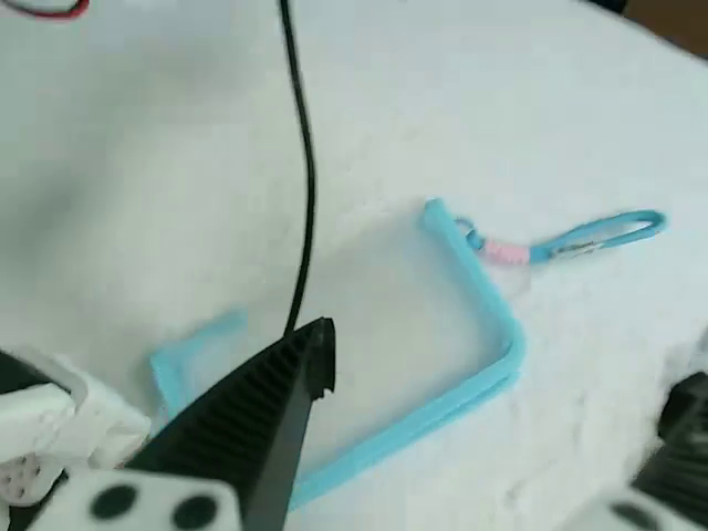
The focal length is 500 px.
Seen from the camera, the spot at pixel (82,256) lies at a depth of 37.1 cm.
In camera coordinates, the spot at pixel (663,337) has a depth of 31.1 cm.
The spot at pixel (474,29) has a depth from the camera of 45.0 cm.
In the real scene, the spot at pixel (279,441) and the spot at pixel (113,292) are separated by 30.8 cm, point to point.
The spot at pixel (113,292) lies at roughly 35.5 cm from the camera.
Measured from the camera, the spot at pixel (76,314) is 34.9 cm away.
